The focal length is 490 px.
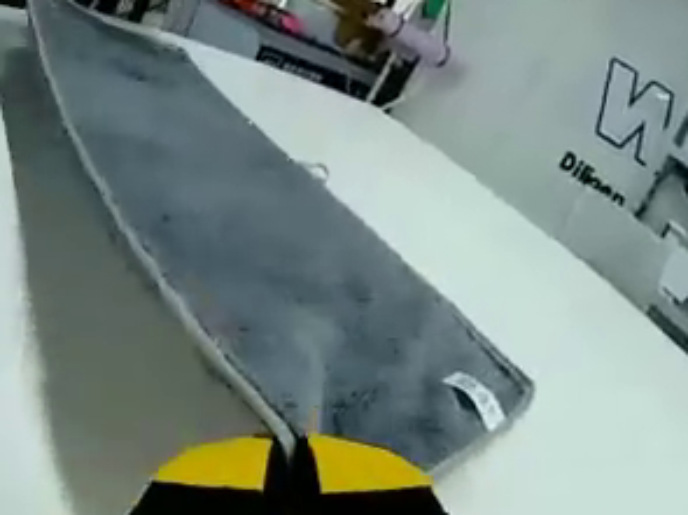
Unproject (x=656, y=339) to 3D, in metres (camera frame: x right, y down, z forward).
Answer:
(0.445, 0.127, 0.596)

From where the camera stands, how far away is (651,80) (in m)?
1.801

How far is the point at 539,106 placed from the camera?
2133mm

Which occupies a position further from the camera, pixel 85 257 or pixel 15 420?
pixel 85 257

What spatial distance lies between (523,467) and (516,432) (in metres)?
0.027

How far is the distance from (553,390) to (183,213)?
289 millimetres

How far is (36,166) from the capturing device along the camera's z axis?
0.243m

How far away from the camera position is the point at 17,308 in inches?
6.75

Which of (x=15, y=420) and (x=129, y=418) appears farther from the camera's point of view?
(x=129, y=418)

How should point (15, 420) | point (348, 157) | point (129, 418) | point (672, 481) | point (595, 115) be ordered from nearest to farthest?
point (15, 420) < point (129, 418) < point (672, 481) < point (348, 157) < point (595, 115)

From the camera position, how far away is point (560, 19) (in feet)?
6.689

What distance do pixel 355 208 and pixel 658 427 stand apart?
1.178 feet

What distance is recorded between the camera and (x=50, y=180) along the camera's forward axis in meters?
0.239

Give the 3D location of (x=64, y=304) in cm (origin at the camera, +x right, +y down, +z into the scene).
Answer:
(-11.9, 2.3, 18.7)

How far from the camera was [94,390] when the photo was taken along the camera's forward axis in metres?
0.165

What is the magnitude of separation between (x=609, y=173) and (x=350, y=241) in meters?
1.583

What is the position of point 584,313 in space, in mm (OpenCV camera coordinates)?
(277, 70, 521)

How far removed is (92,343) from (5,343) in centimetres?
3.7

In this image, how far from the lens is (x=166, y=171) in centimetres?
28.6

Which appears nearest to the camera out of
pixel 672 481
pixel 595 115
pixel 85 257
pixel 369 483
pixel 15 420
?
pixel 369 483

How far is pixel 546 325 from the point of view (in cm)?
43.9

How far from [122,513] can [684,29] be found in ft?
8.299
